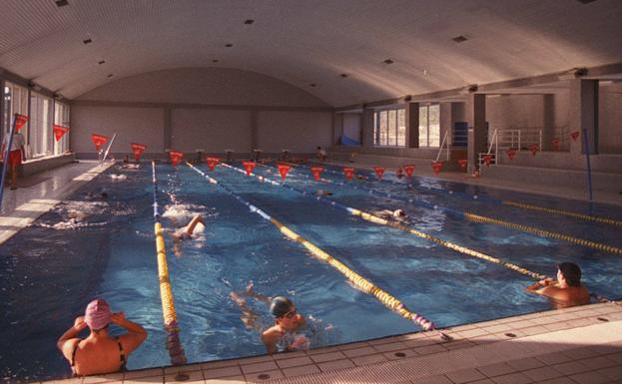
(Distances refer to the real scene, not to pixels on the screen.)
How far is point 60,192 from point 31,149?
705cm

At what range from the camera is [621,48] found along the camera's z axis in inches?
474

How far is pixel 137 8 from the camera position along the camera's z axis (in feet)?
44.6

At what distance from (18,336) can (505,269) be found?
447 cm

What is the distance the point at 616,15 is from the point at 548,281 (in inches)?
326

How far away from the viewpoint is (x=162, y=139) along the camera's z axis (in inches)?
1119

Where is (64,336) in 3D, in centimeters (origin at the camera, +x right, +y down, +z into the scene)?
(-140, 82, 306)

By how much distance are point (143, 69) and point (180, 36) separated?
7.61m

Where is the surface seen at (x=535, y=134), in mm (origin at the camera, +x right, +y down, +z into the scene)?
(9178, -2366, 22038)

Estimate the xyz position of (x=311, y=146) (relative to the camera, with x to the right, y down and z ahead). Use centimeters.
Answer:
(6, -269, 3161)

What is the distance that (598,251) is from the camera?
21.1ft

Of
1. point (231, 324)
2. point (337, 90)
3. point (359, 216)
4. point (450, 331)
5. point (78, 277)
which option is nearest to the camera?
point (450, 331)

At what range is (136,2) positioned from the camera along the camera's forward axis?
12949mm

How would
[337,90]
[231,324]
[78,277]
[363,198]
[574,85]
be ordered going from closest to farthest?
[231,324] → [78,277] → [363,198] → [574,85] → [337,90]

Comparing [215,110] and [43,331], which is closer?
[43,331]

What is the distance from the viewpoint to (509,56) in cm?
1453

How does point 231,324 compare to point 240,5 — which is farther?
point 240,5

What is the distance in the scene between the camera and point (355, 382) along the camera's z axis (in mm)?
2523

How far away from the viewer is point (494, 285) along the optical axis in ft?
16.6

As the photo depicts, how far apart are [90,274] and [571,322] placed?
14.2 feet

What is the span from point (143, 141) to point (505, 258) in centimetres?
2466

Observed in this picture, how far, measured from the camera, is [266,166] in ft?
77.8
